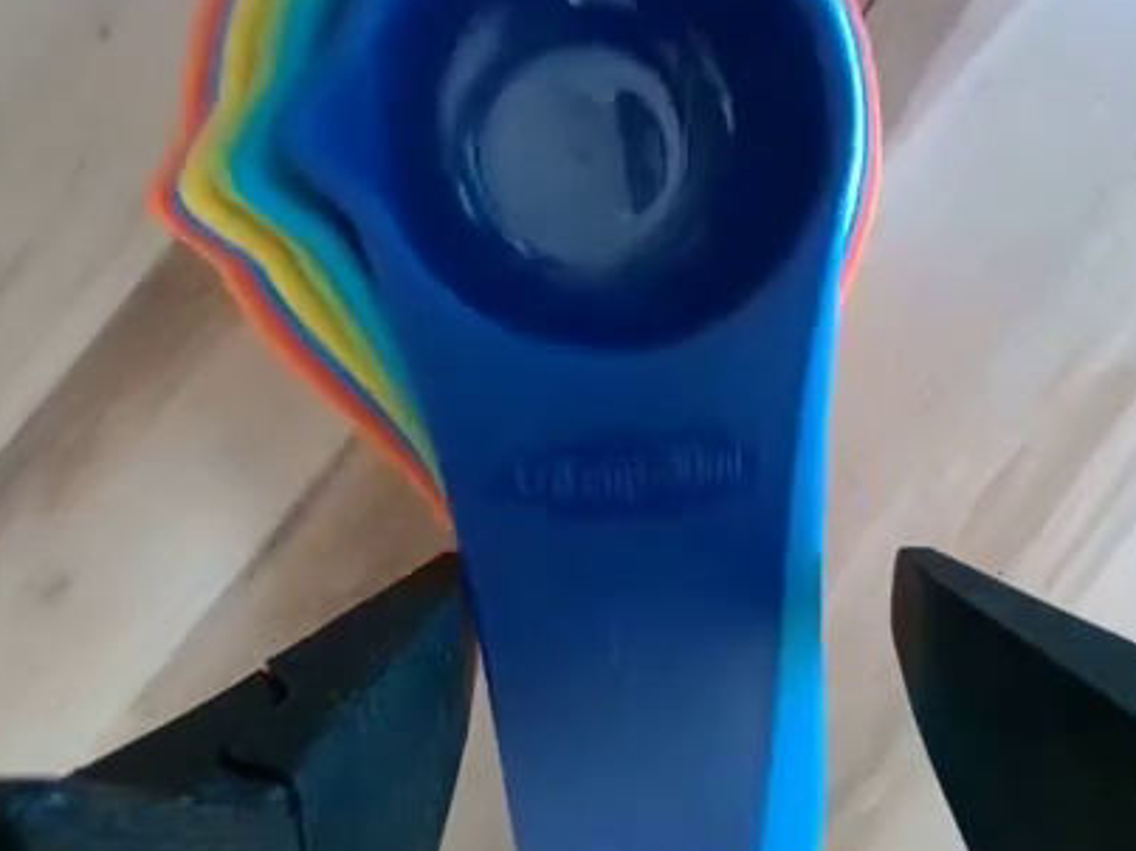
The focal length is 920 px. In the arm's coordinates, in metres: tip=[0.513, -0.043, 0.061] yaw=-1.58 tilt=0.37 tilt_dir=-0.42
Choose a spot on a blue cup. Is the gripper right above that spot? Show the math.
Blue cup: at (576, 128)
Going straight down, the gripper lands at: (700, 588)
Error right in the picture ≈ -0.015 m
Error up in the picture ≈ 0.053 m
Picture right, in the arm's axes = (cos(yaw), sin(yaw)) = (cos(-1.58), sin(-1.58)) = (-0.009, -1.000)
Picture up, in the arm's axes = (-sin(yaw), cos(yaw)) = (1.000, -0.009)
Move = error right × picture right + error up × picture up = -0.015 × (-0.009, -1.000) + 0.053 × (1.000, -0.009) = (0.053, 0.015) m
New position = tip + move = (0.513, -0.043) + (0.053, 0.015) = (0.566, -0.028) m
Distance to move = √(0.053² + 0.015²) = 0.055 m
Lined up (within 0.02 m)? 0.055 ≥ 0.02, so no
